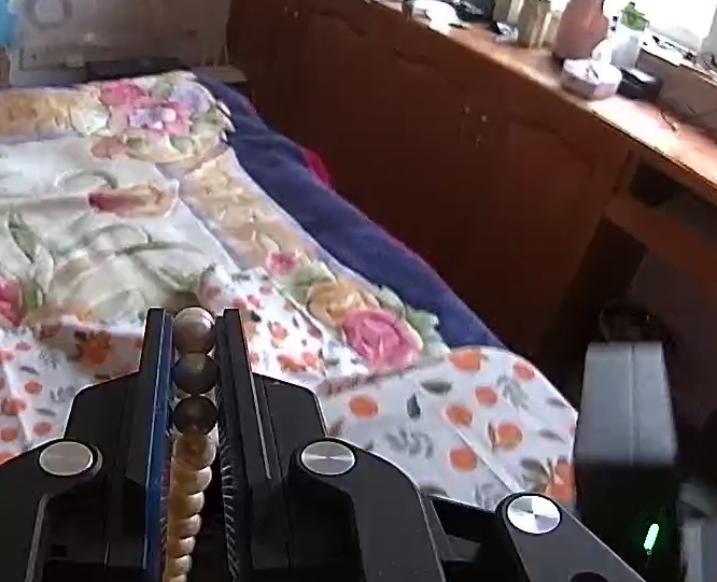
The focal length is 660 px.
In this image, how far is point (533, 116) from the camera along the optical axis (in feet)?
4.730

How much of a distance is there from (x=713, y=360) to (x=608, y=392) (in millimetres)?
1677

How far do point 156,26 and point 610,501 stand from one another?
7.204ft

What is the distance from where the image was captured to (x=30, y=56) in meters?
1.781

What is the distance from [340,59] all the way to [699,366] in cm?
134.5

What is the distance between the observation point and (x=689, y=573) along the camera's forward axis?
155 mm

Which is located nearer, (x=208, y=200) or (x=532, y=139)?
(x=208, y=200)

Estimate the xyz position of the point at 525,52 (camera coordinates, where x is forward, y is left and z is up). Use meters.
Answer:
(1.600, -0.454, 0.586)

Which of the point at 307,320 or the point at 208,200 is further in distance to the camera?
the point at 208,200

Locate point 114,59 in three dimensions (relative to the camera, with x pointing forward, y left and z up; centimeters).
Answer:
(193.6, 77.5, 74.1)

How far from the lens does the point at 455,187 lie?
5.429 feet

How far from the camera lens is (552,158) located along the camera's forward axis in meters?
1.433

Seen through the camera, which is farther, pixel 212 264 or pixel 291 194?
pixel 291 194

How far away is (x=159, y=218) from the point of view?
1.058 m

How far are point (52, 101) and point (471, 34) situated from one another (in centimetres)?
104.4

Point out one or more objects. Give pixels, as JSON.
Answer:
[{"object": "pearl necklace", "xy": [184, 522]}]

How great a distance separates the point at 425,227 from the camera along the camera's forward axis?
1.760 meters

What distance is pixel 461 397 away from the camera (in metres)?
0.499
